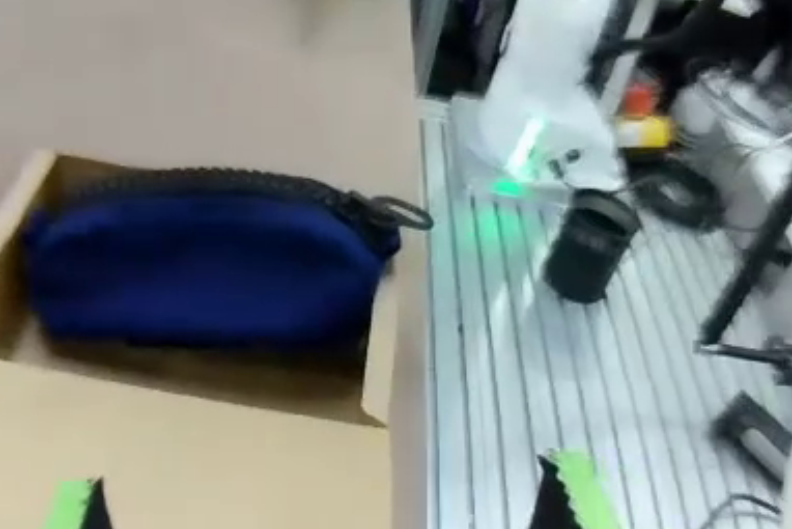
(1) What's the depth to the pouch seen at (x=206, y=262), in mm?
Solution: around 425 millimetres
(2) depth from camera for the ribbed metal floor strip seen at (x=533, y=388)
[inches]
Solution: around 26.9 inches
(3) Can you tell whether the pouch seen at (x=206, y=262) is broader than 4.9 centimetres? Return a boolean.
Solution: true
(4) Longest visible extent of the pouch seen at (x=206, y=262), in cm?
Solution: around 21.7 centimetres
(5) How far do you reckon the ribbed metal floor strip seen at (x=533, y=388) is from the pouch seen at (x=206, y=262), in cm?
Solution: around 39.6 centimetres
